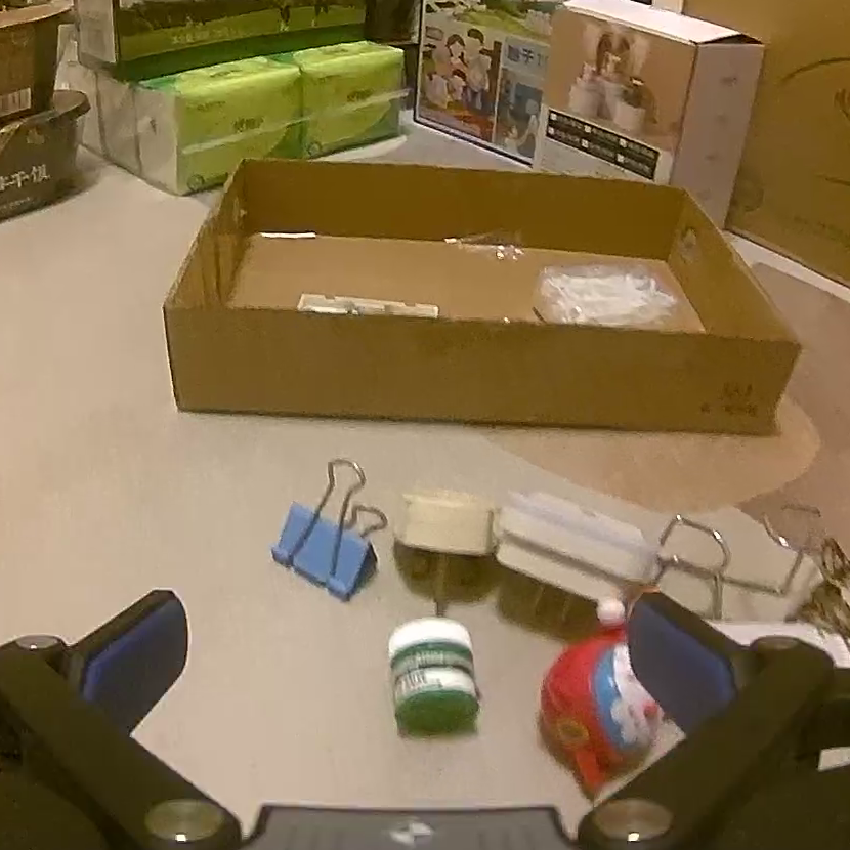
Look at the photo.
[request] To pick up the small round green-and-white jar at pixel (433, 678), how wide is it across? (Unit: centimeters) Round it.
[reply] I'd put it at 3 cm.
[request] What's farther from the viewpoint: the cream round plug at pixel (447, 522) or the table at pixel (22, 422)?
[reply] The table is further.
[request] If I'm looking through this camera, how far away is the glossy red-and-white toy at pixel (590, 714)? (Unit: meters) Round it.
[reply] Roughly 0.23 m.
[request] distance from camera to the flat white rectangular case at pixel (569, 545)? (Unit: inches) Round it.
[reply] Maybe 11 in.
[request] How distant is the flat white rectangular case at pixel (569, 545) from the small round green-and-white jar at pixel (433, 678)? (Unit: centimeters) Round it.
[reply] My estimate is 7 cm.
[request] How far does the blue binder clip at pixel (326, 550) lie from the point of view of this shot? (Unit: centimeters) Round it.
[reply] Estimated at 31 cm.
